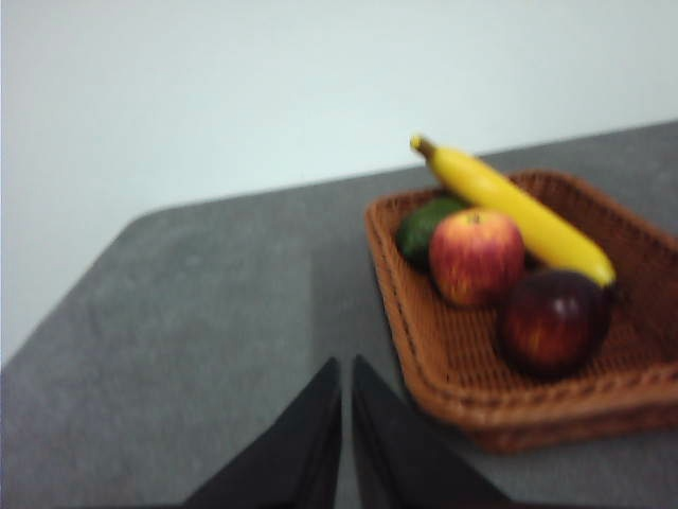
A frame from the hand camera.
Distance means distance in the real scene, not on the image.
How distant is pixel (77, 46) from pixel (342, 450)? -> 635 millimetres
camera to pixel (323, 169) distance pls -> 735 millimetres
How far into the scene is pixel (342, 450), counting from the camera? -> 280 millimetres
